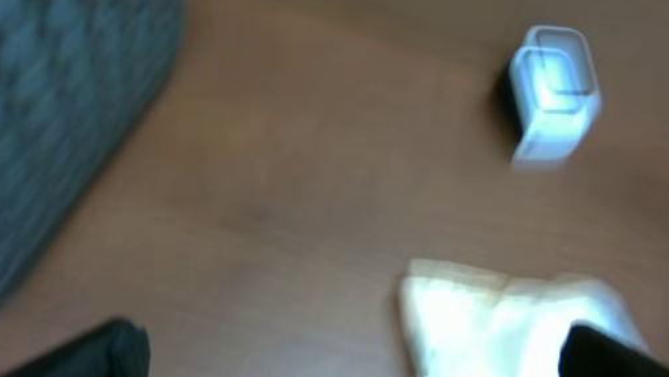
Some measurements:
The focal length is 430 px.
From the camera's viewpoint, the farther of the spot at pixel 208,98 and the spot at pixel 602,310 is the spot at pixel 208,98.
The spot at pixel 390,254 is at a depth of 41.6 cm.
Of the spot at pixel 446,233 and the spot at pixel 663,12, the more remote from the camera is the spot at pixel 663,12.
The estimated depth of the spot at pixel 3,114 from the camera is 22.5 cm.
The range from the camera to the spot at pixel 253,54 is 54.0 cm.
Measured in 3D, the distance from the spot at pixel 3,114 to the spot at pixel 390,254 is 31.3 cm.
